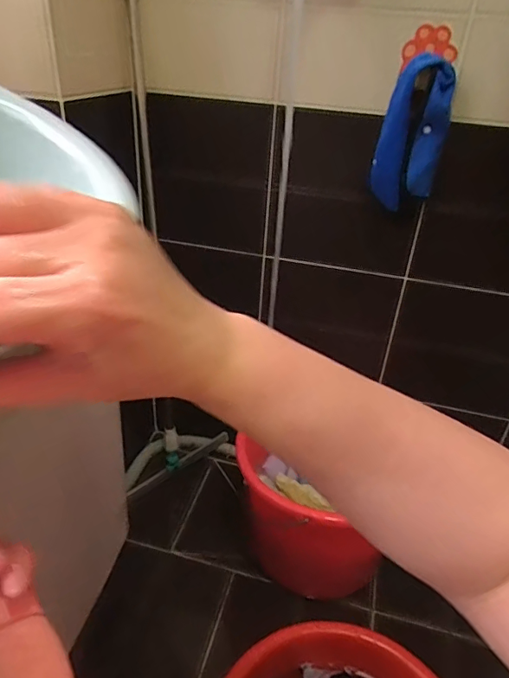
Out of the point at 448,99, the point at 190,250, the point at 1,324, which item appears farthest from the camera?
the point at 190,250

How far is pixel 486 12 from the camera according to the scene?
743mm

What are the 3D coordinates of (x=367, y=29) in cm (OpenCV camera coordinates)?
(18.5, -50.7, 78.9)

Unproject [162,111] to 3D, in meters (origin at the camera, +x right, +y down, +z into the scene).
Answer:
(-0.195, -0.482, 1.020)

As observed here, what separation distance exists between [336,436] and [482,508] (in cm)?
8.9

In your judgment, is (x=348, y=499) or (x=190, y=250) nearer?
(x=348, y=499)

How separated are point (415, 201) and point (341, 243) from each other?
19.1 cm

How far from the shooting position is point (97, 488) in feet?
2.757

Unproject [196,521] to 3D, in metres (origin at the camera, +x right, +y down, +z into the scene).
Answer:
(-0.137, 0.429, 1.132)

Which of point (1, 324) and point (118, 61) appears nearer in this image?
point (1, 324)

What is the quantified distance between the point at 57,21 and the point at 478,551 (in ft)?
2.715

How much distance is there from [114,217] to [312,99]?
80.6 centimetres

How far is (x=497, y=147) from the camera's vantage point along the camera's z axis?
91.4 centimetres

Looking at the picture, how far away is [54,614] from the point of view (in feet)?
2.496

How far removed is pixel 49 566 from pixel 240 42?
0.956 meters

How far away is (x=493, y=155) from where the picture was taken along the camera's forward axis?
936mm

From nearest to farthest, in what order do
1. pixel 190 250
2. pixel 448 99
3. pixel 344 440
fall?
pixel 344 440 < pixel 448 99 < pixel 190 250

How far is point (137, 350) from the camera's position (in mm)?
183

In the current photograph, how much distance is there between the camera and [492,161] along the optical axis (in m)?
0.948

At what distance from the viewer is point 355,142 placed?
0.887m

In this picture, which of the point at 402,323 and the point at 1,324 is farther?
the point at 402,323

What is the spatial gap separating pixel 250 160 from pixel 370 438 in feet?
2.769

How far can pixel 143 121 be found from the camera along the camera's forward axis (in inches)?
36.31
